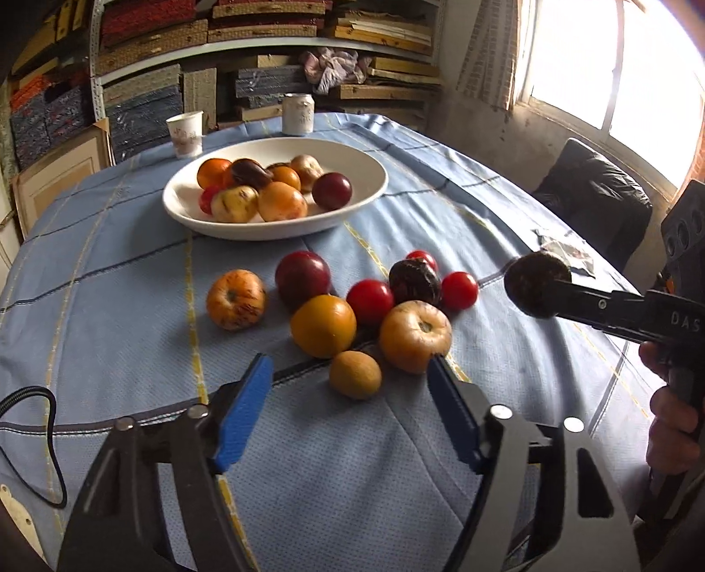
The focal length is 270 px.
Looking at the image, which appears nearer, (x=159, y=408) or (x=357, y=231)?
(x=159, y=408)

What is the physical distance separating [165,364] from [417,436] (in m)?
0.16

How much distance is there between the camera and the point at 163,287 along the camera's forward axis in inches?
7.37

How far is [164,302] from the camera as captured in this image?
177 mm

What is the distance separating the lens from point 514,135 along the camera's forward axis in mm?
1111

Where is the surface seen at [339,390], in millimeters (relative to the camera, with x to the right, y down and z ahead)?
(-5, 53, 138)

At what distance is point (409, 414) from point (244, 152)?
0.38m

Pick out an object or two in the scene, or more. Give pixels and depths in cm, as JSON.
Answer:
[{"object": "table", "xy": [132, 308], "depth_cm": 16.9}, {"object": "bowl", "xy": [353, 207], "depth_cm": 21.6}]

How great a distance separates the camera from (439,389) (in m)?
0.09

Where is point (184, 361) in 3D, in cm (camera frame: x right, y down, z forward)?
(-10.6, 4.6, 14.9)

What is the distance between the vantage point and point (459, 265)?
24.0 cm

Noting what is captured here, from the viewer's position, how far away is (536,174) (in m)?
1.10

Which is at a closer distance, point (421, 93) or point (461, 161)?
point (461, 161)

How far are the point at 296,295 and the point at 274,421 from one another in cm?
7.9

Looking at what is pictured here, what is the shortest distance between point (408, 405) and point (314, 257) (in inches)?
4.34

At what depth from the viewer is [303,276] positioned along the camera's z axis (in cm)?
17.0

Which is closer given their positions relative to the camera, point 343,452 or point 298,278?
point 343,452

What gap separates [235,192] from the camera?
204 mm
